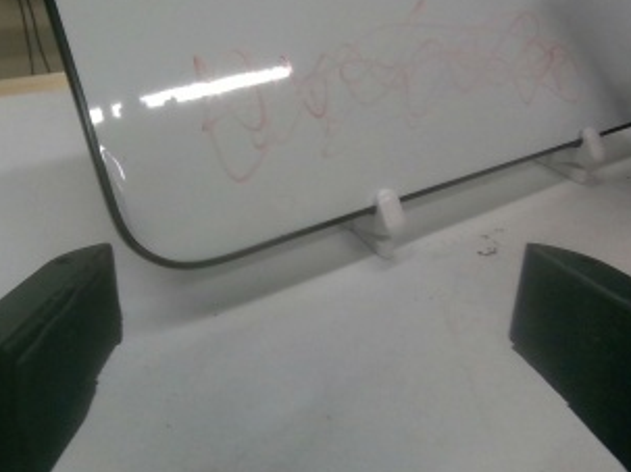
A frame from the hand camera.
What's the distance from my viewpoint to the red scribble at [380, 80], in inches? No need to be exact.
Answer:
It's 9 in away.
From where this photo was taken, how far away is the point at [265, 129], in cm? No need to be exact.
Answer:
Maybe 20 cm.
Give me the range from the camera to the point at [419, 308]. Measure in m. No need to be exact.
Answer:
0.22 m, roughly.
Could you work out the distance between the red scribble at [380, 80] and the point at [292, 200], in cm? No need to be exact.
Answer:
Approximately 8 cm.
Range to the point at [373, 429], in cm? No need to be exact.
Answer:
17 cm from the camera.
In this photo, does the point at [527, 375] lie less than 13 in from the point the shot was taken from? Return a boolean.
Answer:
True
